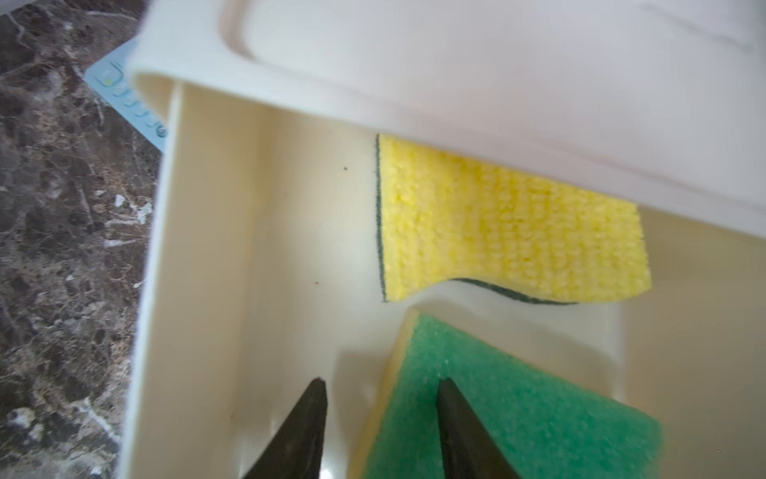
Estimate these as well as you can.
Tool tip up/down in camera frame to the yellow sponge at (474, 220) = up
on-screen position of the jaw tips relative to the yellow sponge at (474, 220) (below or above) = below
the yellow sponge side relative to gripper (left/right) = right
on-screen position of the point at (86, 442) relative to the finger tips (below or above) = below
